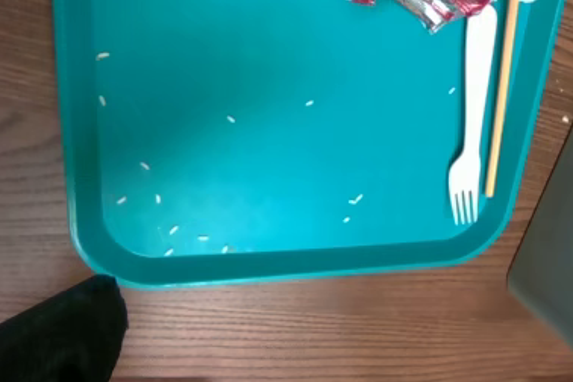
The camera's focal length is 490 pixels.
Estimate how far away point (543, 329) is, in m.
0.47
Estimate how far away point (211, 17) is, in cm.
27.7
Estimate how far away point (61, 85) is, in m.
0.25
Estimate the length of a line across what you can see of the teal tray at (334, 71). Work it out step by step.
Actual size ≈ 30.1 cm
Endpoints: (58, 71), (546, 71)
Apparent size = 546 − 58 = 488 px
